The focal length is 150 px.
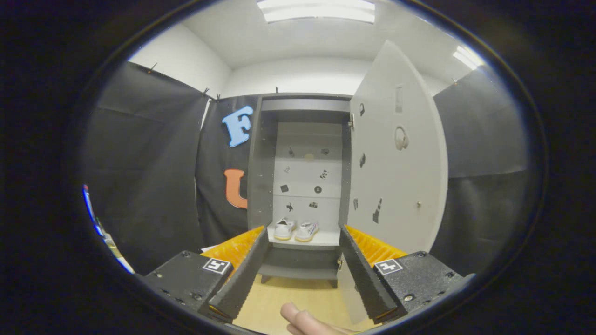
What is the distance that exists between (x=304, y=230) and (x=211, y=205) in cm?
72.9

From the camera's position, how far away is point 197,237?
79.0cm

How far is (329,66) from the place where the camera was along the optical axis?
1291 mm

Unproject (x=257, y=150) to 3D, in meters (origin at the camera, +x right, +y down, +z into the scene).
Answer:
(-0.169, -0.080, 0.547)

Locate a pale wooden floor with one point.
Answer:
(288, 298)

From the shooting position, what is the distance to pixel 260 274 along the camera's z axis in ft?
1.50

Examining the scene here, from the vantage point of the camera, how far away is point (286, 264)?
564 mm

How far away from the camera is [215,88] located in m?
1.27

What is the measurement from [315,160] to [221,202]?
2.347 feet

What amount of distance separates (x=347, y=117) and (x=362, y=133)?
0.23 m

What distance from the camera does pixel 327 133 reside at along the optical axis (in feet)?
2.55

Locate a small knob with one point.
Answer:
(418, 204)

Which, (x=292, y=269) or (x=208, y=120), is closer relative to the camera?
(x=292, y=269)

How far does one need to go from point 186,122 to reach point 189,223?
823 millimetres

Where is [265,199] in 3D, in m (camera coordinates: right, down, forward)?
(-0.168, 0.161, 0.653)

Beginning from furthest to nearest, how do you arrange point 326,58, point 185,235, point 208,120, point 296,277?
point 326,58 → point 208,120 → point 185,235 → point 296,277

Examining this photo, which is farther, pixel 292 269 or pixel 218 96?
pixel 218 96

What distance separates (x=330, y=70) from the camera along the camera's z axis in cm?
127.9

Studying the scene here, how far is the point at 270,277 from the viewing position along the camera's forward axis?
447 millimetres

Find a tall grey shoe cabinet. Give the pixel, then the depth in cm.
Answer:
(260, 177), 59.8 cm

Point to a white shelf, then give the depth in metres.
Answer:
(326, 240), 0.517 metres
